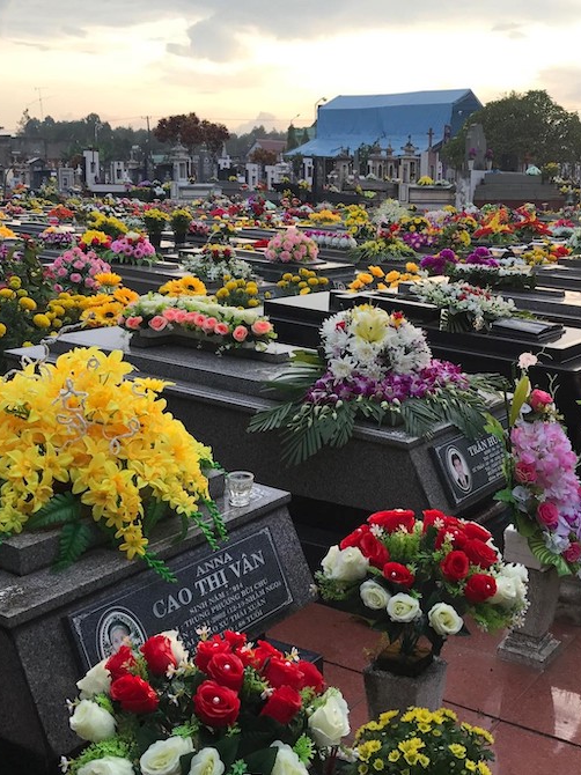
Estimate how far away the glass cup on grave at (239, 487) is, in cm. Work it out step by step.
Edge pixels: (239, 470), (239, 507)
True span ~ 15.3 cm
Span in the image = 507 - 470 = 37 px
Focal length ~ 920 px
Depth = focal length * true span / span in the image = 920 * 15.3 / 37 = 380.4 cm
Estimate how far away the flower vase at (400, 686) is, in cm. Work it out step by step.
Edge pixels: (364, 688), (445, 688)
True span ~ 27.5 cm
Span in the image = 445 - 364 = 81 px
Depth = focal length * true span / span in the image = 920 * 27.5 / 81 = 312.3 cm
